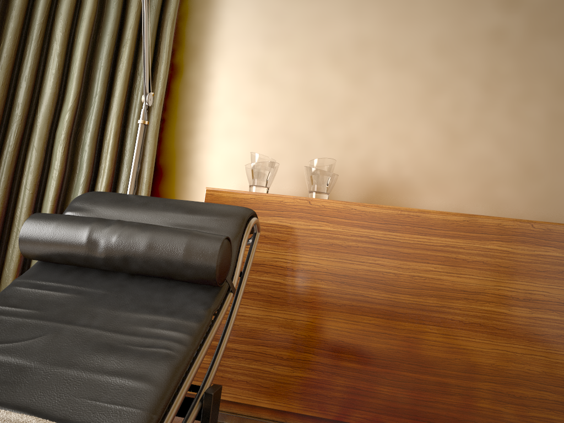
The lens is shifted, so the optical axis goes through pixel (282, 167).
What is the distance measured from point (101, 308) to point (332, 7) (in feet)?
6.40

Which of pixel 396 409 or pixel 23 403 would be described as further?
pixel 396 409

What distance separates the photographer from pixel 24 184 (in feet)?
6.81

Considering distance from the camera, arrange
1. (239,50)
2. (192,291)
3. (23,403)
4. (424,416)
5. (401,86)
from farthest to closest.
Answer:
(239,50) → (401,86) → (424,416) → (192,291) → (23,403)

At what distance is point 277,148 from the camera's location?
2.48 metres

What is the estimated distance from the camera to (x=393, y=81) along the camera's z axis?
2439mm

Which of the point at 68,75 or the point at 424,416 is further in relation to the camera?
the point at 68,75

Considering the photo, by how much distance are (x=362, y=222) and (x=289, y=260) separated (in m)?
0.32

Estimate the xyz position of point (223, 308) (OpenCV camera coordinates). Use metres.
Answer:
(-0.15, 0.36, 1.25)

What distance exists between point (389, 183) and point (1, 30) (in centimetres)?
185

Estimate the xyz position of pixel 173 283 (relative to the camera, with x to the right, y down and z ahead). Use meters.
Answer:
(-0.28, 0.30, 1.28)

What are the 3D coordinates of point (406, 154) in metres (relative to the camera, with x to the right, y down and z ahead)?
(0.60, -0.06, 2.36)

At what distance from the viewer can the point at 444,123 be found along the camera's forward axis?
236cm

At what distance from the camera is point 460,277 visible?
1.81m

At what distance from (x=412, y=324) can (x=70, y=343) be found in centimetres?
122

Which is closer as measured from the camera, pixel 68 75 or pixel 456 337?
pixel 456 337

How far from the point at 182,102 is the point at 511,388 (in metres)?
1.97

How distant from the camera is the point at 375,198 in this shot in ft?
7.71

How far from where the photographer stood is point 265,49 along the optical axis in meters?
2.58

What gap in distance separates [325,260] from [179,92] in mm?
1277

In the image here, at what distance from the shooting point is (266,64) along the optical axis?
2.57m

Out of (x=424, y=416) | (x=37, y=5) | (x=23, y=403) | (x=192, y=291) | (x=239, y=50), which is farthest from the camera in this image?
(x=239, y=50)

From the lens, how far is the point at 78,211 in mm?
1455
